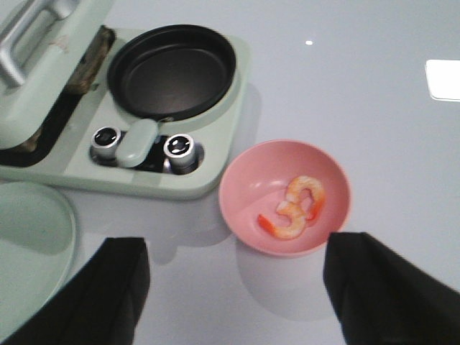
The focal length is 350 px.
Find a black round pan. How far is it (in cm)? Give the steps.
Location: (173, 72)
Edge pixels: (108, 74), (234, 70)
Apparent size = √((234 - 108)² + (74 - 70)²) = 126 px
Actual size ≈ 16.1 cm
Distance from the camera = focal length · actual size / apparent size = 350 · 16.1 / 126 = 44.7 cm
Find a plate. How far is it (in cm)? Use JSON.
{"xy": [37, 218], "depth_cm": 42.4}
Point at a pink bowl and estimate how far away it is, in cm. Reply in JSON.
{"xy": [254, 182], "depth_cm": 41.0}
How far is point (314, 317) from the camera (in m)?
0.35
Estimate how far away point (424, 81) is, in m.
0.51
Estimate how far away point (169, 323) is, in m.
0.36
